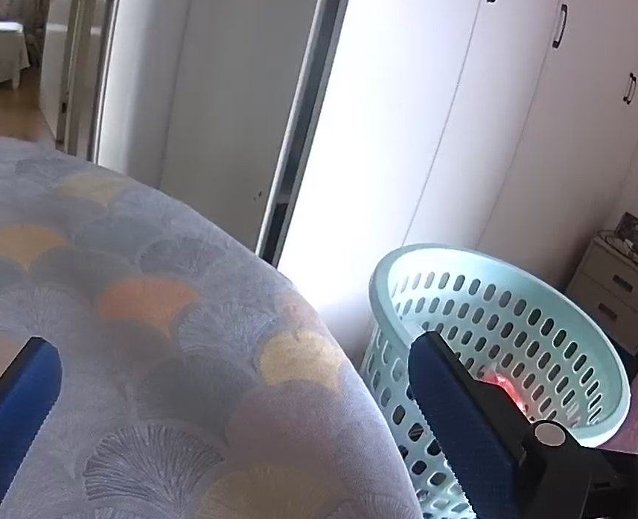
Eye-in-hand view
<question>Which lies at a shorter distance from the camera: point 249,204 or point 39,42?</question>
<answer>Point 249,204.</answer>
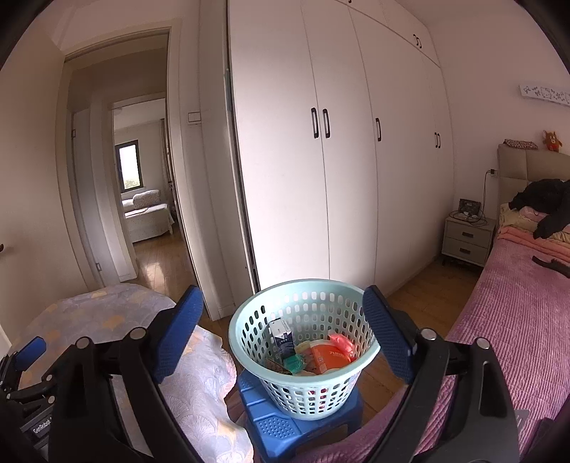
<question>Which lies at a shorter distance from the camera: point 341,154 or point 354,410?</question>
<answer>Point 354,410.</answer>
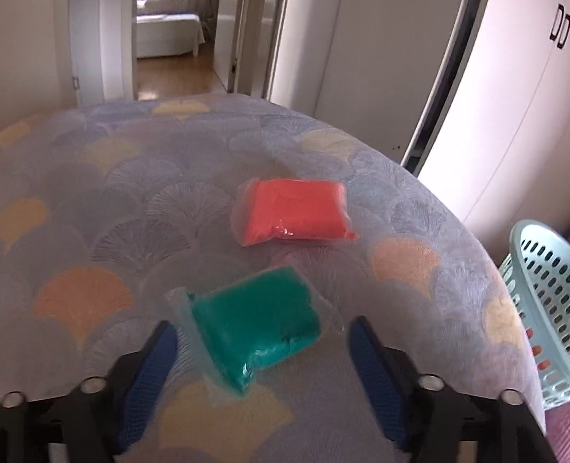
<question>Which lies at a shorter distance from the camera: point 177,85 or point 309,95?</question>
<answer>Point 309,95.</answer>
